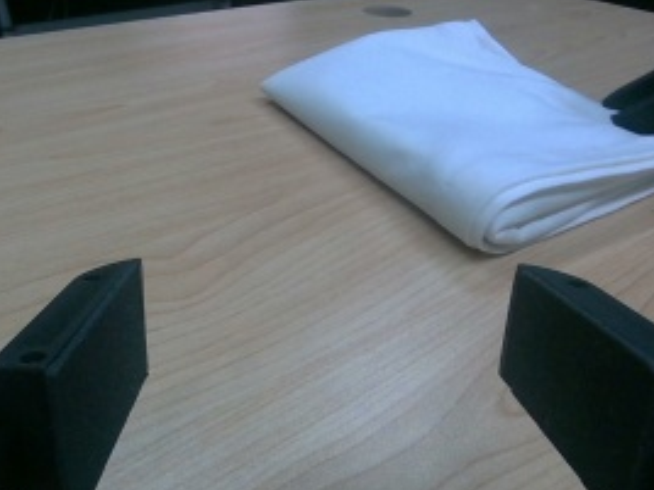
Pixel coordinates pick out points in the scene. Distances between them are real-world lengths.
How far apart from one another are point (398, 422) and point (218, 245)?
0.333 feet

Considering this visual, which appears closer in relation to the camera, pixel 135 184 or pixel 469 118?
pixel 135 184

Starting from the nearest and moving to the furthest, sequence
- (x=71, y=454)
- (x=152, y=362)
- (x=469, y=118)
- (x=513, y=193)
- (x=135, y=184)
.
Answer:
(x=71, y=454), (x=152, y=362), (x=513, y=193), (x=135, y=184), (x=469, y=118)

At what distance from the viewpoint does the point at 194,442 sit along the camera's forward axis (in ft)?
0.460

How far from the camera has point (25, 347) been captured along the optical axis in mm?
64

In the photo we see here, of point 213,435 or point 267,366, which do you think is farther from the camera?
point 267,366

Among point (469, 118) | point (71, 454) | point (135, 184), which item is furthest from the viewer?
point (469, 118)

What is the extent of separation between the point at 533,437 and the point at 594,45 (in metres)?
0.435

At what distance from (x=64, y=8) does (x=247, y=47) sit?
156.3cm

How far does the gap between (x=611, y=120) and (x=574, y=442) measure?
25.1cm

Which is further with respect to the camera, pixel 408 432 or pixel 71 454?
pixel 408 432

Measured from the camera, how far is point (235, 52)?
1.370 feet

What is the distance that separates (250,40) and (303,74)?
0.169 meters

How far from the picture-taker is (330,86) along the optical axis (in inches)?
11.49

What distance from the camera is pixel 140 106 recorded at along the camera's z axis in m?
0.321

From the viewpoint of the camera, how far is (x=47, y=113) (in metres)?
0.305

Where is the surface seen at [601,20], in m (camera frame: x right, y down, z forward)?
(0.268, -0.221, 0.552)

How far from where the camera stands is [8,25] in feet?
4.715

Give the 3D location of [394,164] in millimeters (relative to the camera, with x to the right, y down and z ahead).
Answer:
(29, -36, 240)

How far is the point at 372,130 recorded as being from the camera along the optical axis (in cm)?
25.4

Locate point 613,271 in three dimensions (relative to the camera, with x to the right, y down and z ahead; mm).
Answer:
(110, 11, 217)

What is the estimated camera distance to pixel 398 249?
21.9 cm

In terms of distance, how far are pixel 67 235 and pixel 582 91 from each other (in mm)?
347
